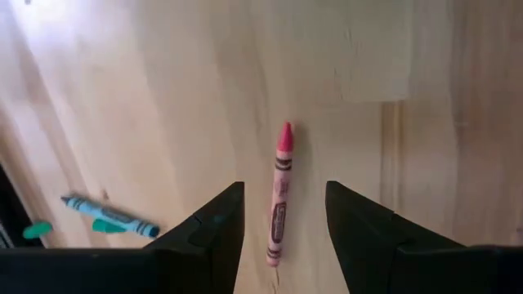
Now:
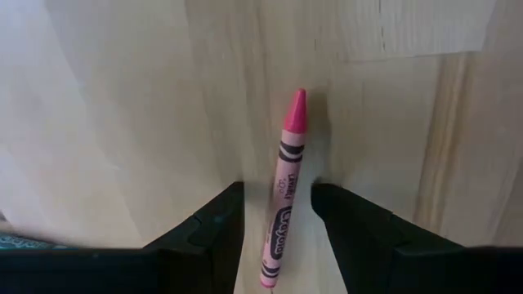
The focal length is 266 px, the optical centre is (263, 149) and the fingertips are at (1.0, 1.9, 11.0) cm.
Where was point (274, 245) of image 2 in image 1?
[273, 232]
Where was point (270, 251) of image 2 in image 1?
[271, 236]
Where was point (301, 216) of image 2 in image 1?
[296, 208]
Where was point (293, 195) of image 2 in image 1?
[286, 194]
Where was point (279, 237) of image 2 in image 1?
[276, 225]
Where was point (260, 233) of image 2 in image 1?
[265, 219]
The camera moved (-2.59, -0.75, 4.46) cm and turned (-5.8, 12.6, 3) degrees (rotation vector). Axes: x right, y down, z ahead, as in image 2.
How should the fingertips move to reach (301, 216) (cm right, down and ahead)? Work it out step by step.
Match in image 1: (296, 208)
Lens distortion: small
With the camera's turn undone = (296, 208) rotated by (5.8, -12.6, -3) degrees = (239, 180)
Parallax in x = 239 − 301 = -62 px
Pixels from centre = 239 − 263 = -24 px
Depth = (focal length × move right − pixels from centre × move ahead) ÷ parallax = (266 × (-2.59) − (-24) × 4.46) ÷ (-62) = (-688.94 − (-107.04)) ÷ (-62) = -581.9 ÷ (-62) = 9.4 cm
Right of the camera = (x − centre x) × depth ÷ focal length = (301 − 263) × 9.4 ÷ 266 = 1.3 cm
Down from the camera = (y − centre y) × depth ÷ focal length = (216 − 149) × 9.4 ÷ 266 = 2.4 cm
From the fingertips = (right, down, depth) − fingertips = (1.3, 2.4, 9.4) − (1.0, 1.9, 11.0) = (0.3, 0.5, -1.6) cm
Would closing now pinch that exact spot? yes
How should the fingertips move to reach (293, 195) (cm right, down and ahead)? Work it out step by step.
Match in image 1: (286, 194)
Lens distortion: small
With the camera's turn undone = (286, 194) rotated by (5.8, -12.6, -3) degrees = (229, 167)
Parallax in x = 229 − 293 = -64 px
Pixels from centre = 229 − 263 = -34 px
Depth = (focal length × move right − pixels from centre × move ahead) ÷ parallax = (266 × (-2.59) − (-34) × 4.46) ÷ (-64) = (-688.94 − (-151.64)) ÷ (-64) = -537.3 ÷ (-64) = 8.4 cm
Right of the camera = (x − centre x) × depth ÷ focal length = (293 − 263) × 8.4 ÷ 266 = 0.9 cm
Down from the camera = (y − centre y) × depth ÷ focal length = (195 − 149) × 8.4 ÷ 266 = 1.5 cm
From the fingertips = (right, down, depth) − fingertips = (0.9, 1.5, 8.4) − (1.0, 1.9, 11.0) = (-0.1, -0.4, -2.6) cm
Would closing now pinch that exact spot? maybe
